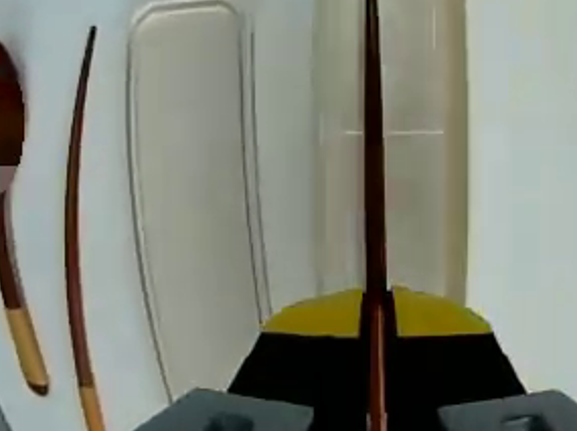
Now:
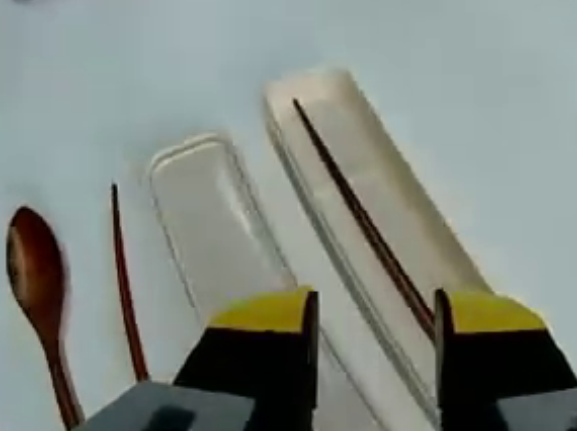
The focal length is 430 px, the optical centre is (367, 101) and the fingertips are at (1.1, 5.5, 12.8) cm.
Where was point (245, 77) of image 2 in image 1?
out of view
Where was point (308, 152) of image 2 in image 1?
[351, 67]
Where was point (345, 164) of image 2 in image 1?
[392, 104]
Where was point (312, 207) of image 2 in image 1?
[320, 145]
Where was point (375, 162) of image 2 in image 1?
[436, 118]
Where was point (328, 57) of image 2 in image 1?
out of view
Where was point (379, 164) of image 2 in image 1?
[440, 123]
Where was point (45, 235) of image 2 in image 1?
[10, 75]
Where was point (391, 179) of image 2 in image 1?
[442, 156]
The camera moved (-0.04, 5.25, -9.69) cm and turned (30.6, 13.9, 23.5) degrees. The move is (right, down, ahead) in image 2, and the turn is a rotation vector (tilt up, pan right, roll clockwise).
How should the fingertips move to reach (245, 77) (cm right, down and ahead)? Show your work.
Match in image 1: out of view, so can't triangulate
Depth by eye ≈ 26.9 cm
Right of the camera ≈ -7.8 cm
Down from the camera ≈ -1.5 cm
From the fingertips = (right, down, depth) - fingertips = (-7.8, -1.5, 26.9) - (1.1, 5.5, 12.8) = (-8.9, -7.0, 14.1) cm
If I closed now, would that point be between the fingertips? no
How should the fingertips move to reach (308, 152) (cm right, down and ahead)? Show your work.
Match in image 1: (351, 67)
Lens distortion: small
Corrected for the turn = (351, 67) rotated by (-30.6, -13.9, -23.5) degrees = (274, 345)
Disparity in y = 345 - 152 = 193 px
Pixels from centre = 345 - 101 = 244 px
Depth = (focal length × move down - pixels from centre × move ahead) / disparity = (430 × 5.25 - 244 × (-9.69)) / 193 = (2257.5 - (-2364.36)) / 193 = 4621.86 / 193 = 23.9 cm
Right of the camera = (x - centre x) × depth / focal length = (308 - 367) × 23.9 / 430 = -3.3 cm
Down from the camera = (y - centre y) × depth / focal length = (152 - 101) × 23.9 / 430 = 2.8 cm
From the fingertips = (right, down, depth) - fingertips = (-3.3, 2.8, 23.9) - (1.1, 5.5, 12.8) = (-4.4, -2.7, 11.1) cm
If I closed now, would that point be between the fingertips? no
